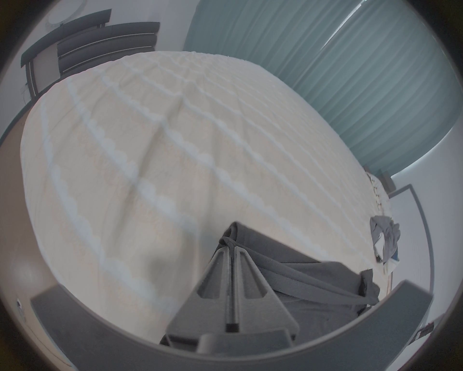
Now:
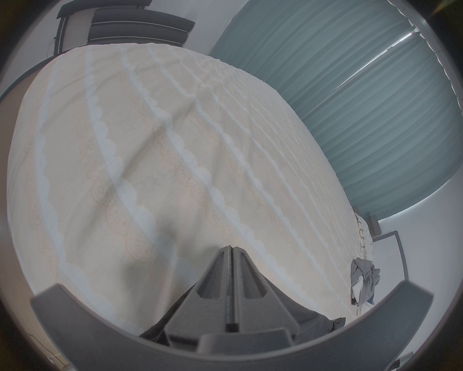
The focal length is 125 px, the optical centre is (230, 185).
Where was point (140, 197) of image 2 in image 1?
[158, 188]
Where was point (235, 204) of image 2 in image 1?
[241, 178]
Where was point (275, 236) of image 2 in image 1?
[284, 200]
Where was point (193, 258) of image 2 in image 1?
[213, 229]
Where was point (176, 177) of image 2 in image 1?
[184, 166]
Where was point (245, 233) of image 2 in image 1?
[255, 201]
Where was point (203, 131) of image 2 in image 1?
[197, 122]
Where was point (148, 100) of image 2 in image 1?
[141, 109]
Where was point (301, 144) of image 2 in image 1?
[295, 112]
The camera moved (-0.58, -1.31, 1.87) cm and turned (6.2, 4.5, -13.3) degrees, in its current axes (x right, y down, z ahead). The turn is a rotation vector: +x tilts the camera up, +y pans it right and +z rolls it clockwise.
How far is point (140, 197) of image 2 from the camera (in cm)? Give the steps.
In image 1: (158, 188)
Lens distortion: too large to triangulate
Depth by eye ≈ 9.7 cm
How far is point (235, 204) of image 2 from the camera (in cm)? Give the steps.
In image 1: (241, 178)
Lens distortion: small
Corrected for the turn = (241, 178) rotated by (-6.2, -4.5, 13.3) degrees = (231, 193)
Parallax in y = 193 − 204 = -11 px
Pixels from centre = 193 − 185 = 8 px
Depth = (focal length × move down − pixels from centre × move ahead) ÷ parallax = (125 × (-1.31) − 8 × 1.87) ÷ (-11) = (-163.75 − 14.96) ÷ (-11) = -178.71 ÷ (-11) = 16.2 cm
